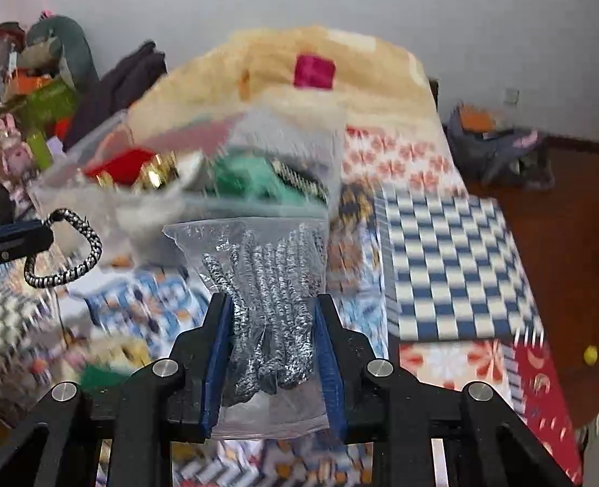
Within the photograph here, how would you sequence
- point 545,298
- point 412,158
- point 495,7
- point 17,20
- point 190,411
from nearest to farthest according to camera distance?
point 190,411 < point 412,158 < point 545,298 < point 495,7 < point 17,20

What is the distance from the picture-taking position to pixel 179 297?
0.24 meters

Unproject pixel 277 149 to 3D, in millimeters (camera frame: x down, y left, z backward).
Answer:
(-129, 29, -450)

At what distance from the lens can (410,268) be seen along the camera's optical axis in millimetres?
256

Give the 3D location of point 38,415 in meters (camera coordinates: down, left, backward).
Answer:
(0.039, 0.055, -0.049)

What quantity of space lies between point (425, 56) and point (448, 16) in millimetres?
235

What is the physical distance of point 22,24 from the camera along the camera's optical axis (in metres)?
1.19

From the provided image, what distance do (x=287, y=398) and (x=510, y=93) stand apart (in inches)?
70.72

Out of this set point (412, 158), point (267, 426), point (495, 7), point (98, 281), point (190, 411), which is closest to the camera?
point (190, 411)

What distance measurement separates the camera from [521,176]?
116.1cm

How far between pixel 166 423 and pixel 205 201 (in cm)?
15.4

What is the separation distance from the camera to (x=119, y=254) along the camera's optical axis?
26.1 cm

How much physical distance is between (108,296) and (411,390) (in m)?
0.25

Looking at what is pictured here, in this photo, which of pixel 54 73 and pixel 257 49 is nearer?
pixel 257 49

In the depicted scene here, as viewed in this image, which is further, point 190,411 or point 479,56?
point 479,56

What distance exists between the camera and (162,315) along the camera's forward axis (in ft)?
0.74

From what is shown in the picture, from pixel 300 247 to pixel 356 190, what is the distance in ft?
0.66

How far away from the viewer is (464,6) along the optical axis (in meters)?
1.08

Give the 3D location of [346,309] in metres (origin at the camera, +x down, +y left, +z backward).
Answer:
(0.046, -0.033, -0.231)

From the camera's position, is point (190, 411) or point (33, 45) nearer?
point (190, 411)

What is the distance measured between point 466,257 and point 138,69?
97.2 cm

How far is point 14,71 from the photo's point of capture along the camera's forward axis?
3.722 ft

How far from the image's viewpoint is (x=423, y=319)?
0.22 metres
